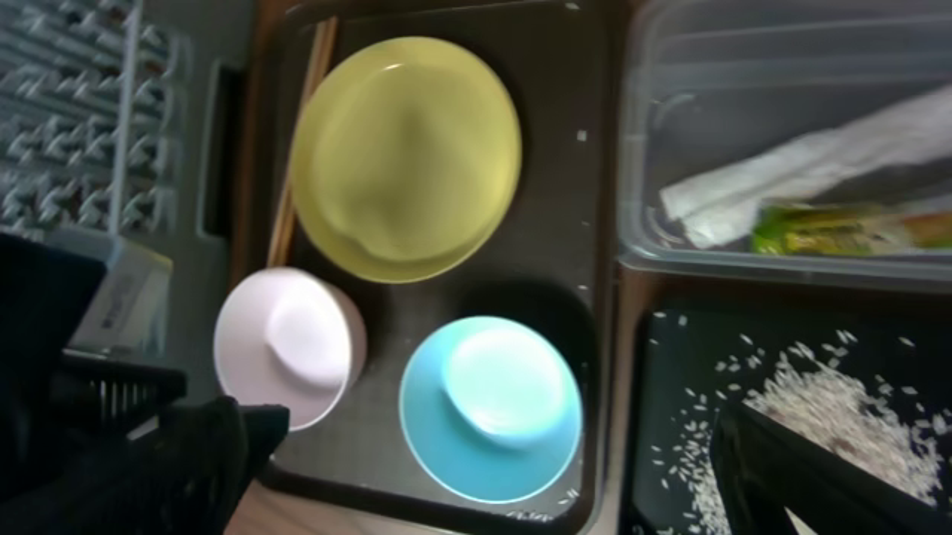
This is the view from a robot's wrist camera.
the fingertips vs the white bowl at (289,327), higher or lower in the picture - lower
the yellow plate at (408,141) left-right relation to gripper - left
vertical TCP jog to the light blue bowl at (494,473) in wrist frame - 198mm down
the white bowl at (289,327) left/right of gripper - left
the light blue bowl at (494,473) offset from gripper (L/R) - 15mm to the right
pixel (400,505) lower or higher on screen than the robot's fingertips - lower
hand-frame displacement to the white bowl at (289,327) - 154mm to the left, then 143mm down, then 271mm forward
